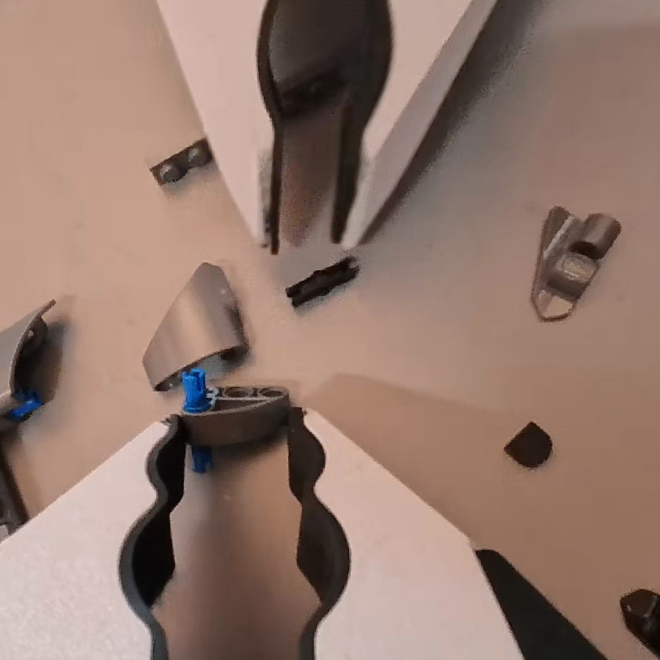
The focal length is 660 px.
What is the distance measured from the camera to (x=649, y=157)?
0.167 m

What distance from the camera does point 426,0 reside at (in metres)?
0.127

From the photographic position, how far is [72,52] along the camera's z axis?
0.630 feet

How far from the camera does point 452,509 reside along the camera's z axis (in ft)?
0.474

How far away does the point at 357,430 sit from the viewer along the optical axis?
153 mm

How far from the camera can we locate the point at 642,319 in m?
0.156
